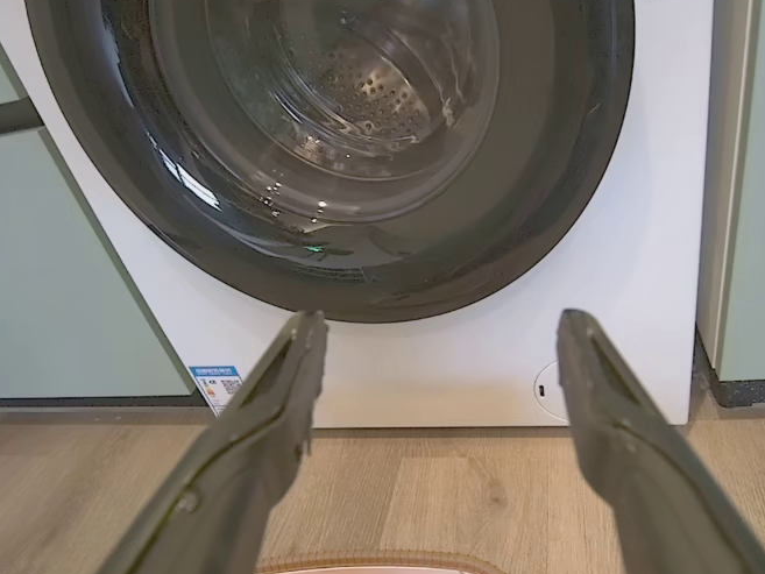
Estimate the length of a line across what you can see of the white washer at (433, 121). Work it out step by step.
Real size ~ 61.6 cm
Edges: (44, 121), (706, 121)
Apparent size = 706 - 44 = 662 px
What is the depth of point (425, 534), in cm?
63.3
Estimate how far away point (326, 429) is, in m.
0.796
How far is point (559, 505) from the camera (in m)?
0.630
